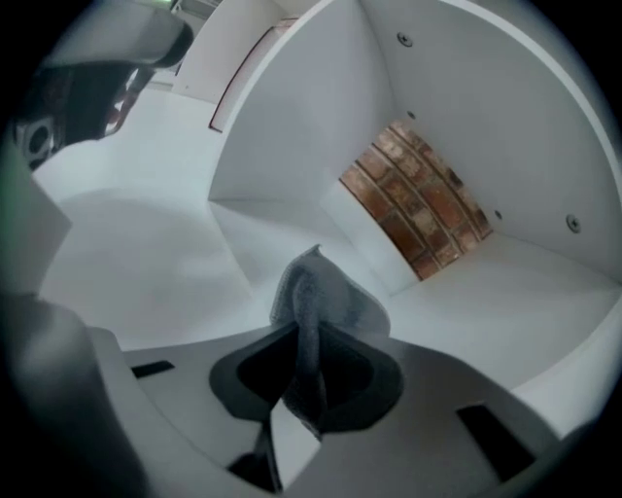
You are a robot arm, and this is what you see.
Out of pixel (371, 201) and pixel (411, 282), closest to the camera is pixel (411, 282).
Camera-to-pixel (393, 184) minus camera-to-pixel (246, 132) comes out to 194 millimeters.
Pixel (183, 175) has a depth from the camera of 135 millimeters.
